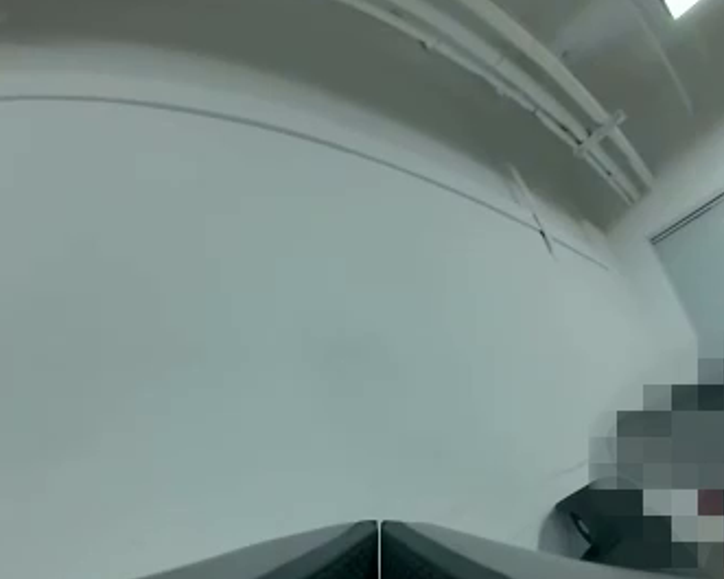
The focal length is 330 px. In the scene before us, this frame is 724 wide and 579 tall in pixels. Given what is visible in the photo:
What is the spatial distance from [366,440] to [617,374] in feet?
4.332

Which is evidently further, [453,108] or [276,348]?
[453,108]

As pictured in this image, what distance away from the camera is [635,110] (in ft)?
5.766

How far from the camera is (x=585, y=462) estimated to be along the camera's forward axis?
0.814 meters

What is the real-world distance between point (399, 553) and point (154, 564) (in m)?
0.493

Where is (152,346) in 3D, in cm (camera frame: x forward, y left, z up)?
(51.2, 36.1, -8.5)

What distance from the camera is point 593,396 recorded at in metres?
1.027

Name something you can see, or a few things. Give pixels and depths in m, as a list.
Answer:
- bare white wall (228, 309): 0.617 m

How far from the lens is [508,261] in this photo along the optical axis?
1239 mm

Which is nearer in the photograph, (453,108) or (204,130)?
(204,130)

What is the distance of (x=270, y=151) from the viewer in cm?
96.5

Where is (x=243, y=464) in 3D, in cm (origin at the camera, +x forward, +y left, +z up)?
(46.4, 19.3, -27.2)

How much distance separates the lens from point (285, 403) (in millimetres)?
556

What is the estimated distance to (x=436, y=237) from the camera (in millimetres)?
1084

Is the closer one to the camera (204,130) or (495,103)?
(204,130)

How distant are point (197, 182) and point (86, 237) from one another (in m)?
0.292

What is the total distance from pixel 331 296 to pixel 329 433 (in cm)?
31.0

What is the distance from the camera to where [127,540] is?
326 millimetres
